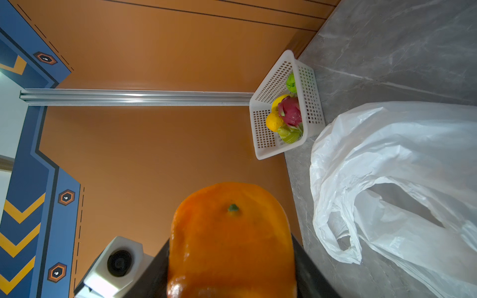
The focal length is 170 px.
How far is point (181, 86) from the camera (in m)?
0.682
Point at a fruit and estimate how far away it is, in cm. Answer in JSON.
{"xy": [231, 249], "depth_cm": 6.8}
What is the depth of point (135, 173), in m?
0.607
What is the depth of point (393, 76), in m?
0.327
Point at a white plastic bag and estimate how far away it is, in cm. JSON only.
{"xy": [405, 144], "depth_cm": 20.5}
